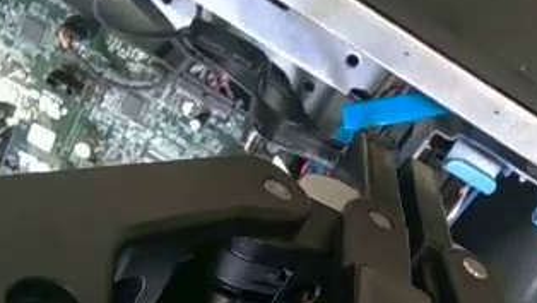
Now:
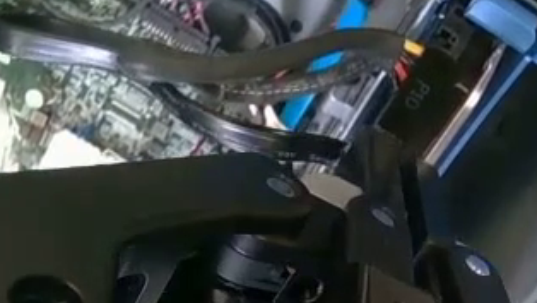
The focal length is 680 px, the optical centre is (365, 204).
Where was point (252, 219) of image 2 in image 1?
on the gripper
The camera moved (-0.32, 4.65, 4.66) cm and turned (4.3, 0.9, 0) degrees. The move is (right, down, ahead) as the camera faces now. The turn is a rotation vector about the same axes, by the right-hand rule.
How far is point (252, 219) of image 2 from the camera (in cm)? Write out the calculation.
In image 1: it moves with the camera, so can't triangulate
Estimated depth ≈ 10.2 cm
